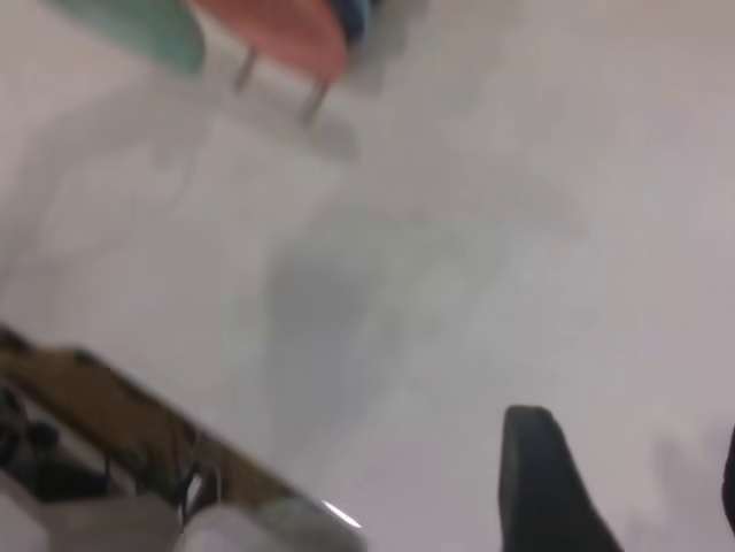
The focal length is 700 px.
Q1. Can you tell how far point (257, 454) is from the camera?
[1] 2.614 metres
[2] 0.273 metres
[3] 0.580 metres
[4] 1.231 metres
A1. [3]

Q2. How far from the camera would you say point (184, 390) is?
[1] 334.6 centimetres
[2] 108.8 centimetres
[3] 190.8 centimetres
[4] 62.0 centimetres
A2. [4]

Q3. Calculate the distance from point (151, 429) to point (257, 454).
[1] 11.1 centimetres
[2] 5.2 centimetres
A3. [1]

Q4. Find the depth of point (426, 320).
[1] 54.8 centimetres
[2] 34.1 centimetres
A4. [1]

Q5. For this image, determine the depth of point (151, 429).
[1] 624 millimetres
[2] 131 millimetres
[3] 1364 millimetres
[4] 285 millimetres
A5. [1]

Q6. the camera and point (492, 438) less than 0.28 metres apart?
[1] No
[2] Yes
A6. [1]

